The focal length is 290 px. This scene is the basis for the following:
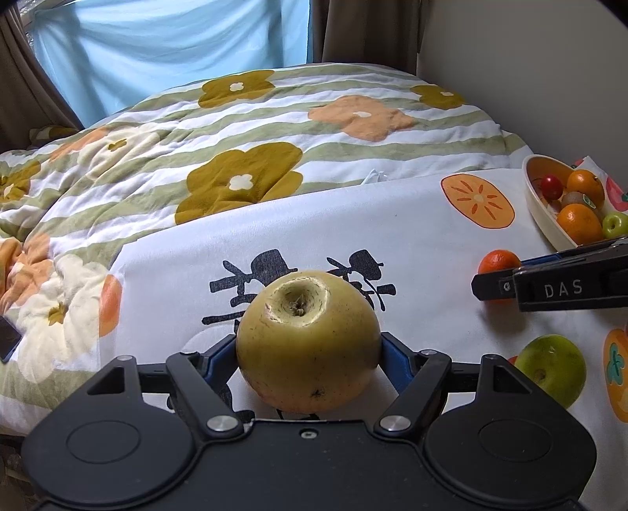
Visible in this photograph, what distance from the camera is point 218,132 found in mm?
687

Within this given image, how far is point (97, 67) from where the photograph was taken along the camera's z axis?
0.811 meters

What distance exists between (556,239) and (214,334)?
0.303 metres

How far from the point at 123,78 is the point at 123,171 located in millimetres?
809

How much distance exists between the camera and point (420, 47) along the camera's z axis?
104.2cm

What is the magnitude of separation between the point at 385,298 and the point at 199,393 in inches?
5.81

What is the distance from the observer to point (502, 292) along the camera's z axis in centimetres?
14.8

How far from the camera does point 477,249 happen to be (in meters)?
0.220

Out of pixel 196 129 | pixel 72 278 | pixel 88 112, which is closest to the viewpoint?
pixel 72 278

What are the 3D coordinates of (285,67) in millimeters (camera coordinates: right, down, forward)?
(-93, -794, 934)

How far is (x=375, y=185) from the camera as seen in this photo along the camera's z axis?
268 millimetres

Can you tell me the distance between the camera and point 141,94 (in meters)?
1.027

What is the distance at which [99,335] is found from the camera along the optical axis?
0.165m

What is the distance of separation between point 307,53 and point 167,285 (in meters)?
1.450

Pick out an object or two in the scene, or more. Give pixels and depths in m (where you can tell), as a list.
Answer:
- mandarin [499, 261]: 0.175 m
- green apple [554, 368]
- flowered quilt [243, 149]: 0.613 m
- blue curtain [177, 51]: 0.945 m
- large yellow pear [308, 338]: 0.110 m

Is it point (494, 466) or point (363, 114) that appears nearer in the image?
point (494, 466)

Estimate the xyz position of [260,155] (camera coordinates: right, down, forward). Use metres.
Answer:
(-0.106, -0.254, 0.596)

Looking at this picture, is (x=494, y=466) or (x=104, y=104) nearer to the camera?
(x=494, y=466)
